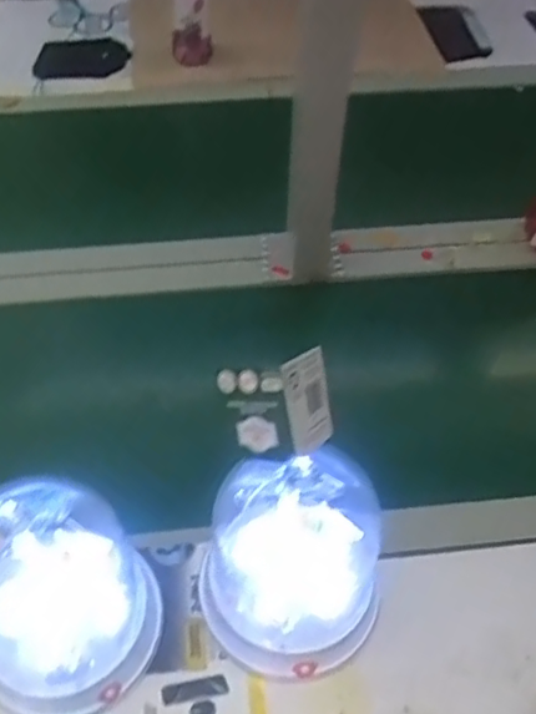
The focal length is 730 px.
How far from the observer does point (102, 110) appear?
1.15 meters

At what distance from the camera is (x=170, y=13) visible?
1.11 m

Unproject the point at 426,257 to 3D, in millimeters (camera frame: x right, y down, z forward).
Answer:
(195, -123, 902)

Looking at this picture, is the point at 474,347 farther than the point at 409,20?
No

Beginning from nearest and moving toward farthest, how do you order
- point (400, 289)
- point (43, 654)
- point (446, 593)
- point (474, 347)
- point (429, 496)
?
point (43, 654) < point (446, 593) < point (400, 289) < point (474, 347) < point (429, 496)

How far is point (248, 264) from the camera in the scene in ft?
3.01

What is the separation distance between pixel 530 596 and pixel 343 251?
44.0cm

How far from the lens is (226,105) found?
1.12 metres

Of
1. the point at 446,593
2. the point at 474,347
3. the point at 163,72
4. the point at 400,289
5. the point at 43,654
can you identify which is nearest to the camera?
the point at 43,654

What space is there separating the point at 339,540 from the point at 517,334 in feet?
1.85

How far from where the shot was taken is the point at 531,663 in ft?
2.00

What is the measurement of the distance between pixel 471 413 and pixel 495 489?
0.687ft

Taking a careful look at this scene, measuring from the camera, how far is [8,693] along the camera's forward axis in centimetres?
55.5

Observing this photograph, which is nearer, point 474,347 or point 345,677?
point 345,677

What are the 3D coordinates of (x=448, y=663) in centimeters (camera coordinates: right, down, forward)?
(14.7, 25.0, 59.9)

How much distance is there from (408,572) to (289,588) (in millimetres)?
115

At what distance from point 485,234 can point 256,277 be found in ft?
0.96

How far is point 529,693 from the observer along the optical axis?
1.955 ft

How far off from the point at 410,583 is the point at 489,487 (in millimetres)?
740

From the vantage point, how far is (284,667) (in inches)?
22.99

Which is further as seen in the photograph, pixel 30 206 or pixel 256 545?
pixel 30 206

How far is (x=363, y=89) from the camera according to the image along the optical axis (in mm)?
1483

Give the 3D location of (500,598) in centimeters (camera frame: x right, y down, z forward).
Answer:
(20.2, 21.0, 63.8)
